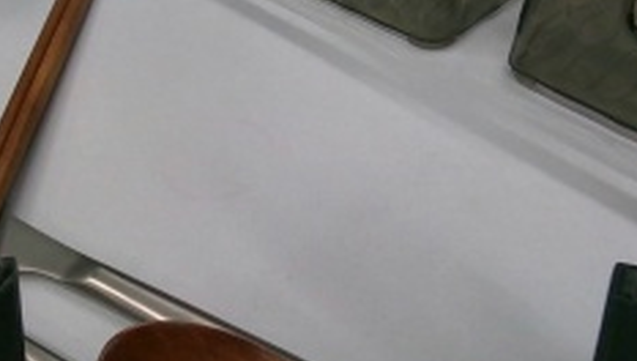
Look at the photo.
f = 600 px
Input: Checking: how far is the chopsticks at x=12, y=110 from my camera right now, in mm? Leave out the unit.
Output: 214
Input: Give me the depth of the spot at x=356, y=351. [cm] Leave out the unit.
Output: 15.4
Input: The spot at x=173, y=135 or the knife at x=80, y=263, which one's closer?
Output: knife at x=80, y=263
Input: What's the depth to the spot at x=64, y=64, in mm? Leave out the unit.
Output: 250
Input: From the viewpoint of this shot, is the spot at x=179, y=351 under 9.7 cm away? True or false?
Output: False.
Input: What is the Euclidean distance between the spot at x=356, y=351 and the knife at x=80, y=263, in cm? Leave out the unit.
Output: 8.5
